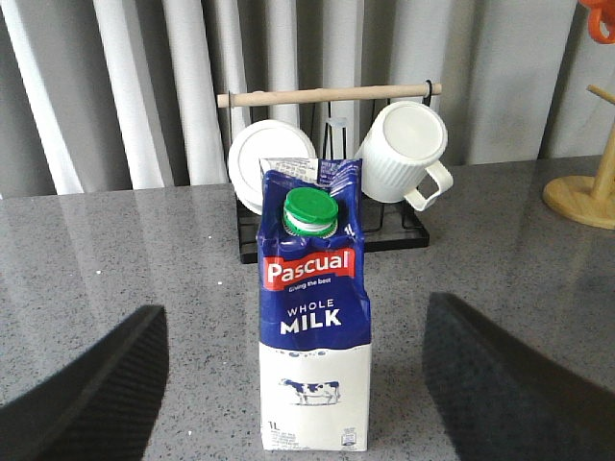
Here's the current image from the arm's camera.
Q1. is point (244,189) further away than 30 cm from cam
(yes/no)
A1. yes

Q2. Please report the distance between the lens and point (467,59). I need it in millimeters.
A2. about 689 mm

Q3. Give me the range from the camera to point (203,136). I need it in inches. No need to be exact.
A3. about 26 in

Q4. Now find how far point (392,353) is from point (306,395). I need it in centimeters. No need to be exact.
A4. about 14 cm

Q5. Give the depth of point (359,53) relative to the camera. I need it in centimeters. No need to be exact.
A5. about 63 cm

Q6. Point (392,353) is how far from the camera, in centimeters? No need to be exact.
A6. about 42 cm

